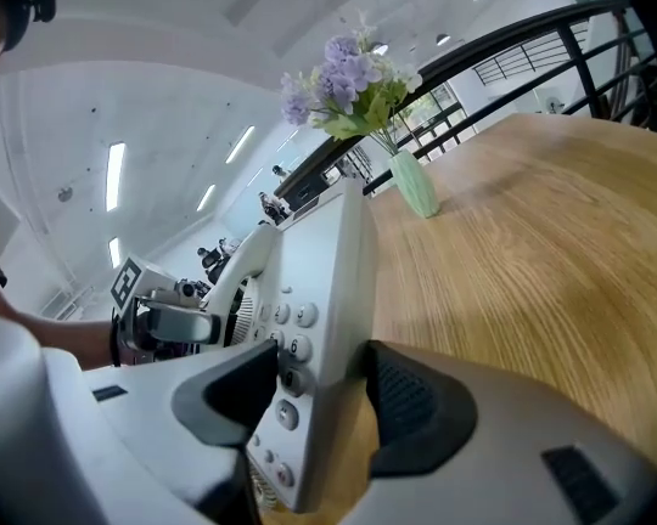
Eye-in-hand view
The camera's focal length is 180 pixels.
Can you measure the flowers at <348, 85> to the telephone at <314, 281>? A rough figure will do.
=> about 23 centimeters
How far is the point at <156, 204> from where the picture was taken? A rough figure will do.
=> about 340 centimeters
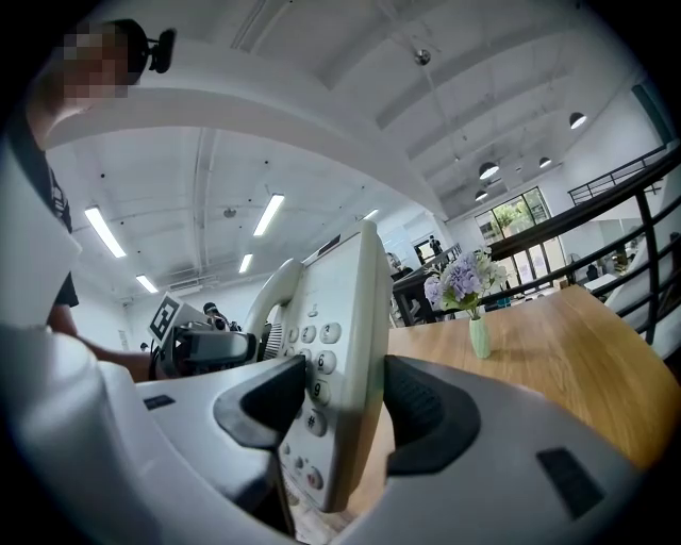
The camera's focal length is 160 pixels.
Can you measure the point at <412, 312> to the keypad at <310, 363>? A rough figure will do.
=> about 98 centimeters
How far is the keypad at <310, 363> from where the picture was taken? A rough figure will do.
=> about 10 centimeters
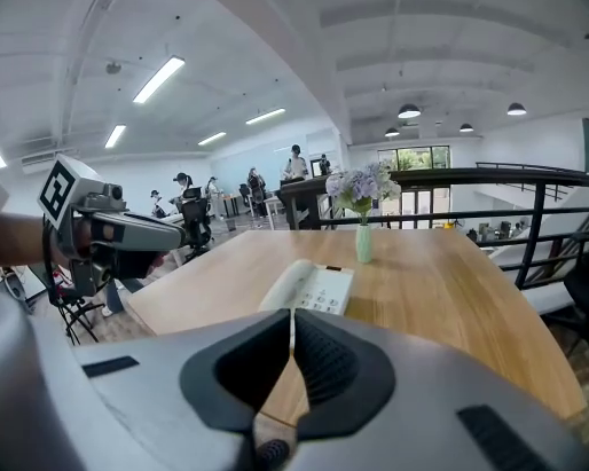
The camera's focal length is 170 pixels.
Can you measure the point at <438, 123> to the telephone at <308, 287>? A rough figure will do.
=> about 714 centimeters
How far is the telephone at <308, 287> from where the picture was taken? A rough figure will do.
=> about 39 centimeters
